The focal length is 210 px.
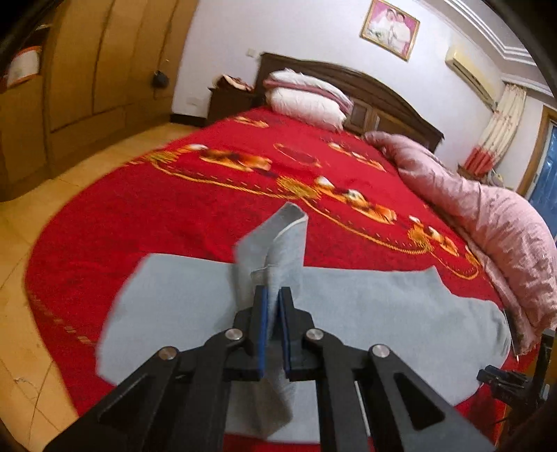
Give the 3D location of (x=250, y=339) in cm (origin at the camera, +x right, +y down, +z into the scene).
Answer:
(-0.7, 3.9, 7.6)

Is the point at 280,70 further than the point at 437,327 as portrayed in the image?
Yes

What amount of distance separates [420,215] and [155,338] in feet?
2.29

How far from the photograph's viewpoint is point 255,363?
6.7 centimetres

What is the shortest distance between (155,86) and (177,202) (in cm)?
211.4

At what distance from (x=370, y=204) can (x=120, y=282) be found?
47.5 cm

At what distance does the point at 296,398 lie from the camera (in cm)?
12.3

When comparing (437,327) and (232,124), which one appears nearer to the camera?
(437,327)

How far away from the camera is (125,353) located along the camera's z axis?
11.3cm

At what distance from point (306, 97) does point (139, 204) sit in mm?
1418

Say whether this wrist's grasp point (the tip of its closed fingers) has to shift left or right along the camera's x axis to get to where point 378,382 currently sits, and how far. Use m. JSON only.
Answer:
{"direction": "right", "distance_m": 0.035}

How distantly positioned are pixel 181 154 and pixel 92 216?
239 millimetres

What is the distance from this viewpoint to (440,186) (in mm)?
608

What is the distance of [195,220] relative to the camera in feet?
0.80

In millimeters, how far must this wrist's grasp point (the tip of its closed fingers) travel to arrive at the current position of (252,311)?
36

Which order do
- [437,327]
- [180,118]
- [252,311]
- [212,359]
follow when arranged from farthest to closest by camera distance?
[180,118] → [437,327] → [252,311] → [212,359]

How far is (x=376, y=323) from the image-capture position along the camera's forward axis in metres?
0.19

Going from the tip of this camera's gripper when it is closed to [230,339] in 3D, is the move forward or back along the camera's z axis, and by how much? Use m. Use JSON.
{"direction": "back", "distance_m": 0.056}

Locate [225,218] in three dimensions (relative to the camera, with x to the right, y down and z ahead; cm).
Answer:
(-5.5, -2.3, 26.0)

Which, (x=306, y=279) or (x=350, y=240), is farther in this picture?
(x=350, y=240)

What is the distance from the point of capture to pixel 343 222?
340 millimetres

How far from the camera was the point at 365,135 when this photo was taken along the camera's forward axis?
148.4 centimetres

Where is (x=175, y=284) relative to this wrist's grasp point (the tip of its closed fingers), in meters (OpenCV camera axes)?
(-0.083, 0.007, 0.041)

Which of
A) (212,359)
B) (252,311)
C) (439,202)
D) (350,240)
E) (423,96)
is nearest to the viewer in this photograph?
(212,359)

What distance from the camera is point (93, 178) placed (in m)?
0.97

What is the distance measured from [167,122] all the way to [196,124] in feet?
1.22

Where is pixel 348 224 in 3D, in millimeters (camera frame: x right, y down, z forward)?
(131, -21, 338)
